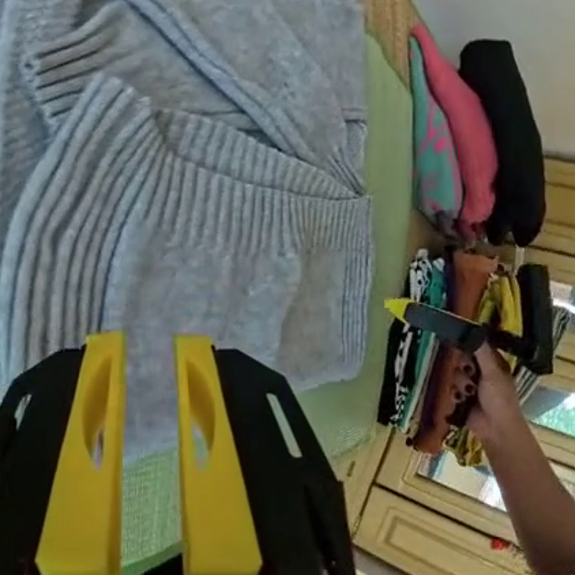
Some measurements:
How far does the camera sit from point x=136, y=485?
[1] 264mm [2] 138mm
1
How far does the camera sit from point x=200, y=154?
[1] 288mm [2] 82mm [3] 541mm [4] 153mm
1
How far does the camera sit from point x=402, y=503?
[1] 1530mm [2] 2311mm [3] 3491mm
1
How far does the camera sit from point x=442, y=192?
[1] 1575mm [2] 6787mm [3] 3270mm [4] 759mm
4
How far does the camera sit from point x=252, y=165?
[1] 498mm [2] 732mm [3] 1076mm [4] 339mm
4
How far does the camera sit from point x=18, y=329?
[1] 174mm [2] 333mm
1
